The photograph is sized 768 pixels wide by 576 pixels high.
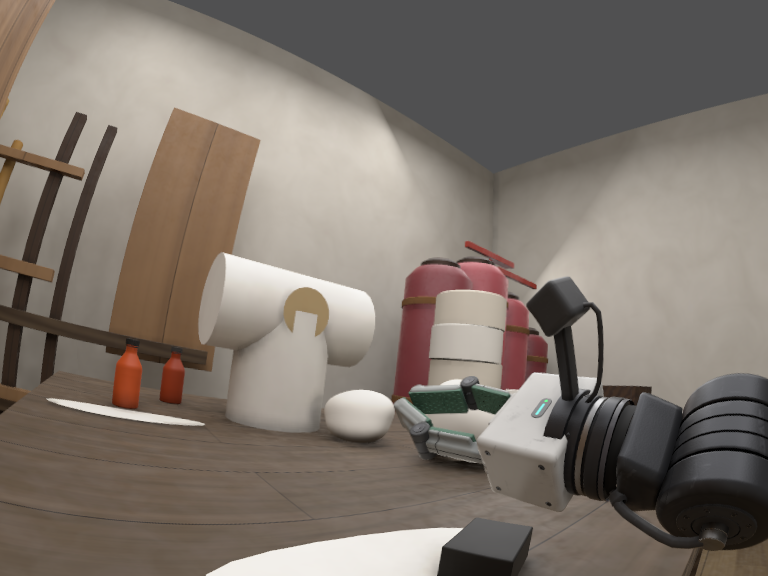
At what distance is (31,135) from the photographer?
135.9 centimetres

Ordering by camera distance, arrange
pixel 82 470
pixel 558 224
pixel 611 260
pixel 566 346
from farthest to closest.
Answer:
pixel 558 224, pixel 611 260, pixel 82 470, pixel 566 346

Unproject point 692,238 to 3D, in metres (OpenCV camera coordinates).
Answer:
(2.152, -0.345, 2.147)

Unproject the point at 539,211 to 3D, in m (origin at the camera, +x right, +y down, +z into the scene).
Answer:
(1.381, -0.679, 3.271)

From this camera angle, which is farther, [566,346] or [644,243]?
[644,243]

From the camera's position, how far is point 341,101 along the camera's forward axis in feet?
8.750

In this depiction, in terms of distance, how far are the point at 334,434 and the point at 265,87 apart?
7.449 feet

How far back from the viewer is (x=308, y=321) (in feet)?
3.169

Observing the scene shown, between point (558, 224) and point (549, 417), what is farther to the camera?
point (558, 224)

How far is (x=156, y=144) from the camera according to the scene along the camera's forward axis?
1828mm

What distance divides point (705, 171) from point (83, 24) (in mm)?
4241

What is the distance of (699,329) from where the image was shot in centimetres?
200.8

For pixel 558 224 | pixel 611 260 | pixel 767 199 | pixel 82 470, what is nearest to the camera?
pixel 82 470

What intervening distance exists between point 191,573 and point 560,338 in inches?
11.74

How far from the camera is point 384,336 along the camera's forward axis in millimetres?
2703

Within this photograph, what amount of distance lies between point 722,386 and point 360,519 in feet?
1.253

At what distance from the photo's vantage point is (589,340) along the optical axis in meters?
2.663

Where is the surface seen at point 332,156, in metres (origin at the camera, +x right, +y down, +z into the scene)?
(-0.352, -0.898, 2.574)

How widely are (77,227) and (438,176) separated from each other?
8.890 ft

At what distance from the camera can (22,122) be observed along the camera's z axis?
1317mm

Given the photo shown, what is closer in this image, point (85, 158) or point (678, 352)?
point (85, 158)

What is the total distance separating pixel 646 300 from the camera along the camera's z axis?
2.365 metres

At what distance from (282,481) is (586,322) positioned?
2.786 meters
